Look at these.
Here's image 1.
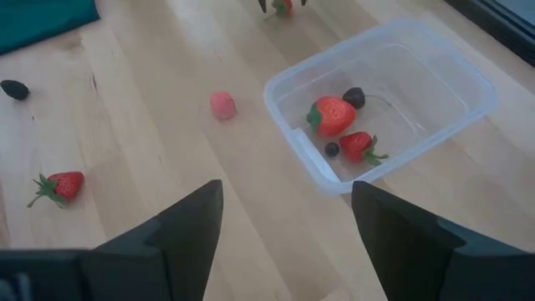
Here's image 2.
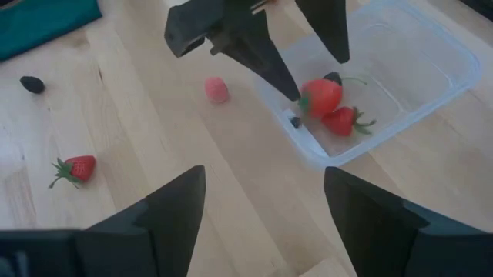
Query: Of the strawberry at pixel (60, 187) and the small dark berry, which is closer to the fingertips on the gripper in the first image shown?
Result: The small dark berry.
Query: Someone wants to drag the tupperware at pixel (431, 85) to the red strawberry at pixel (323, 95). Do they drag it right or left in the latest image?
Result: Left.
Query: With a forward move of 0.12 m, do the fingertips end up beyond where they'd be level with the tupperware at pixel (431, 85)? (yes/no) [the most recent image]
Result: No.
